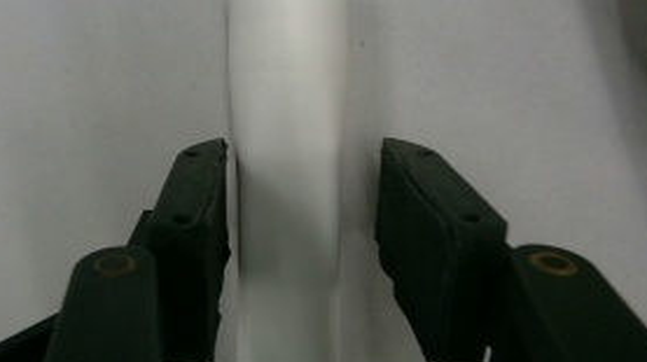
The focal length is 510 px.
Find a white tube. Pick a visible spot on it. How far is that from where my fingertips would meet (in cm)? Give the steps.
Where the fingertips would meet: pixel (300, 176), depth ~ 11.2 cm
White tube: pixel (288, 36), depth ~ 8.2 cm
Forward = object depth - fingertip depth = 8.2 - 11.2 = -3.0 cm
Right of the fingertips ~ -0.4 cm
Down from the fingertips ~ -2.4 cm
Distance = sqrt(forward**2 + right**2 + down**2) = sqrt((-3.0)**2 + (-0.4)**2 + (-2.4)**2) = 3.9 cm
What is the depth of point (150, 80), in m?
0.12
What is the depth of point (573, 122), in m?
0.11
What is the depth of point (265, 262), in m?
0.08
